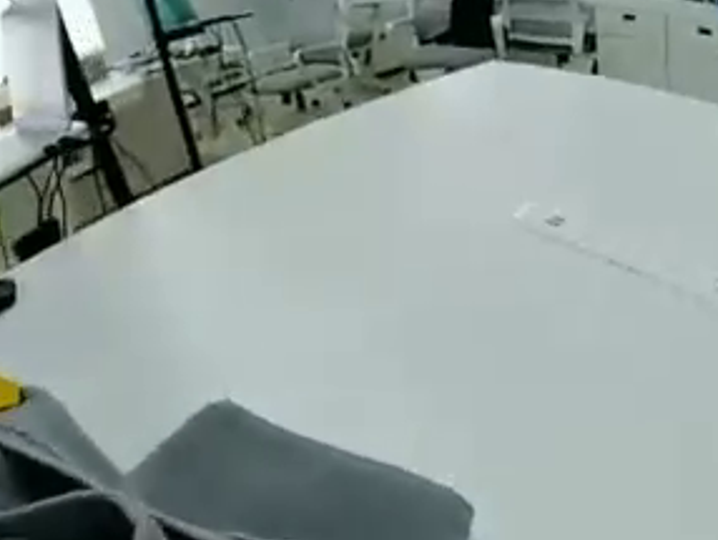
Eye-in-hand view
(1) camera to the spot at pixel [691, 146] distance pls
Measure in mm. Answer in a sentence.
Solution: The camera is separated from the spot at pixel [691, 146] by 595 mm.
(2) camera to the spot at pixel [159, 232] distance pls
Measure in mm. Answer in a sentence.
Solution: The camera is separated from the spot at pixel [159, 232] by 585 mm.
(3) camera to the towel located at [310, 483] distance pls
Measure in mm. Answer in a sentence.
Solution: The camera is separated from the towel located at [310, 483] by 255 mm.
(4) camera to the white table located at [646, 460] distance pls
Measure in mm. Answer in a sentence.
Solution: The camera is separated from the white table located at [646, 460] by 248 mm.
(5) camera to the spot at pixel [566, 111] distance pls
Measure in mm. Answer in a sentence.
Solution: The camera is separated from the spot at pixel [566, 111] by 745 mm.
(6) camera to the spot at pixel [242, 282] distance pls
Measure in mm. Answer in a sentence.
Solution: The camera is separated from the spot at pixel [242, 282] by 460 mm.
